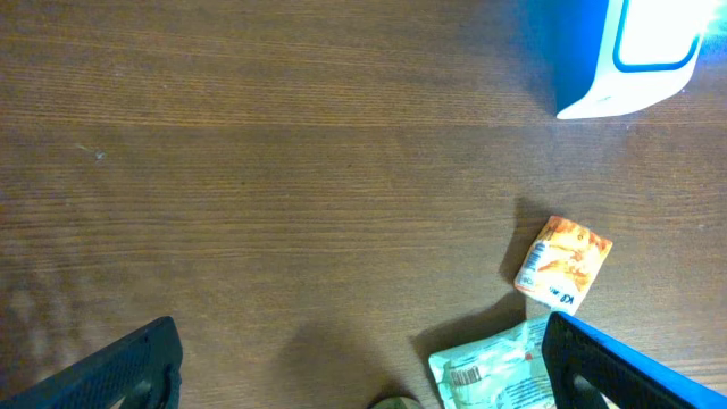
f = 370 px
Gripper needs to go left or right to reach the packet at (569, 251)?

Going by the photo, right.

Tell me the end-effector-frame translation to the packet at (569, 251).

Go 17.8 cm right, 10.3 cm down and 19.7 cm forward.

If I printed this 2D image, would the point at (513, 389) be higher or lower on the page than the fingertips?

In the 2D image, the point at (513, 389) appears lower than the fingertips.

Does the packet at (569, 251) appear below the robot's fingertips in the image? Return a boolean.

False.

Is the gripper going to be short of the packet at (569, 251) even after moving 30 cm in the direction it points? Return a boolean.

false

